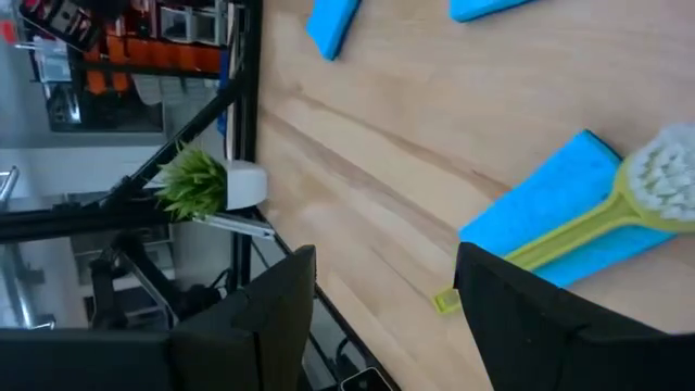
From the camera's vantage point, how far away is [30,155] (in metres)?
4.374

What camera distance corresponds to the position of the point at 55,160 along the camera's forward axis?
14.831 ft

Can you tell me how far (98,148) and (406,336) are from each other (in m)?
5.674

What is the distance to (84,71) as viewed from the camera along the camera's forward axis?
6.840ft

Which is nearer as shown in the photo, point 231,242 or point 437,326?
point 437,326

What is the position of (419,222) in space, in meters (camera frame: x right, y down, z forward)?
(0.059, 0.020, 0.297)

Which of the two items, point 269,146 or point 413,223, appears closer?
point 413,223

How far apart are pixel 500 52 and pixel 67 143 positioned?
5781 millimetres

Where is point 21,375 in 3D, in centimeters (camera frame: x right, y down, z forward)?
(-3.4, 1.8, 3.6)

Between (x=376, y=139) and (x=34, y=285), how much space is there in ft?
18.505

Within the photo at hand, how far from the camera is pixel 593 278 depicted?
0.190 metres

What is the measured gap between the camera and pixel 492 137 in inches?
9.16

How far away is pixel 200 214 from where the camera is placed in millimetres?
554

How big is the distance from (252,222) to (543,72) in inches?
19.53

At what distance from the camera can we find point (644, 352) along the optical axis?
45mm

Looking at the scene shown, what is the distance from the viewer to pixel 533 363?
6.7 centimetres

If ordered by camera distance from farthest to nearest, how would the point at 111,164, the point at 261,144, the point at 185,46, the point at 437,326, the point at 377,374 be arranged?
1. the point at 111,164
2. the point at 185,46
3. the point at 261,144
4. the point at 377,374
5. the point at 437,326
